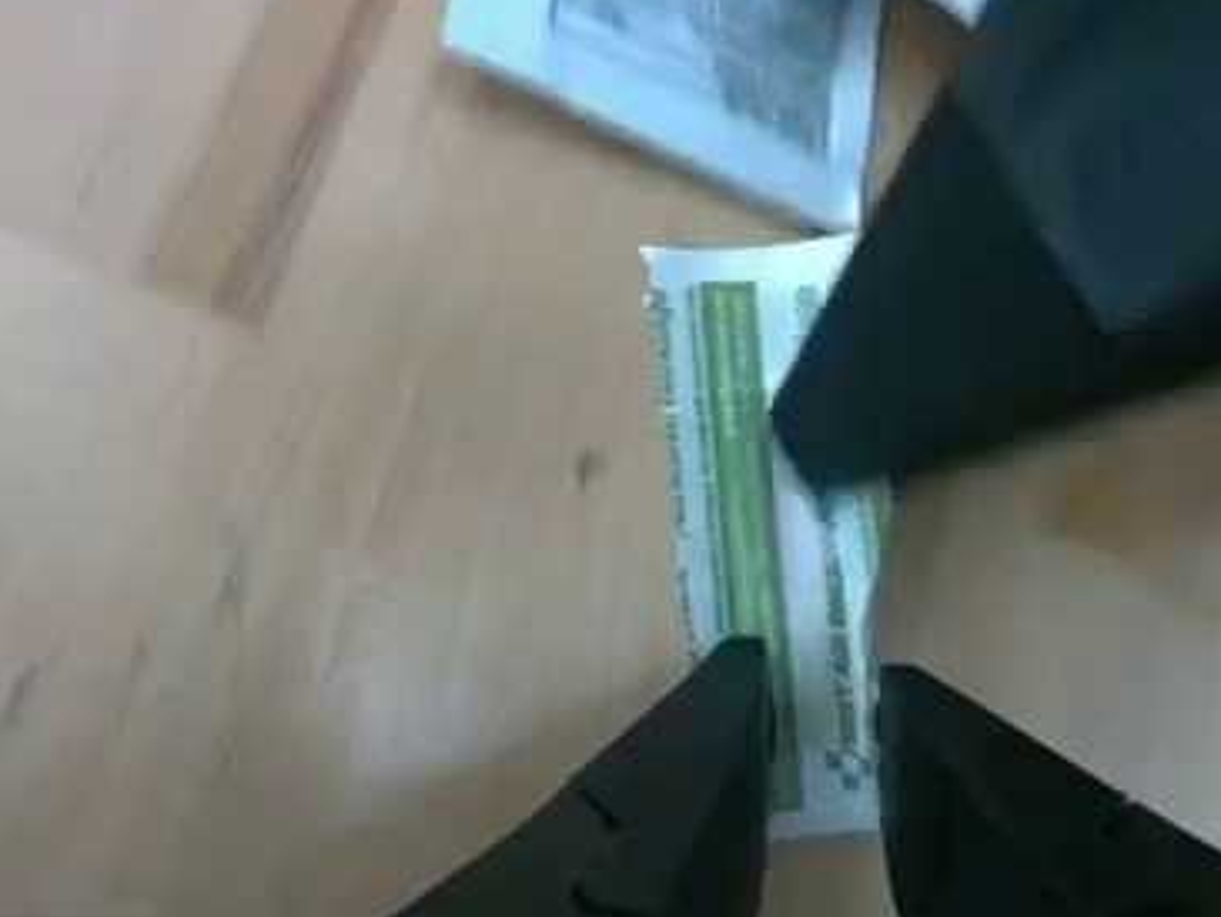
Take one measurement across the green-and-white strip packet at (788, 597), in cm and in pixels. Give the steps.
True size ~ 5.7 cm
Endpoints: (750, 248), (814, 833)
Apparent size = sqrt((814 - 750)**2 + (833 - 248)**2) = 588 px
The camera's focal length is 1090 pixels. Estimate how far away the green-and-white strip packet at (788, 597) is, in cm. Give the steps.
Depth = focal length * true size / apparent size = 1090 * 5.7 / 588 = 10.6 cm
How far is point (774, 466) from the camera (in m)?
0.107
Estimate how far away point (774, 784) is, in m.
0.097
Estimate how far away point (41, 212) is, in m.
0.082
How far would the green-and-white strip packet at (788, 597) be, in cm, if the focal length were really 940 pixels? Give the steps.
Depth = focal length * true size / apparent size = 940 * 5.7 / 588 = 9.1 cm
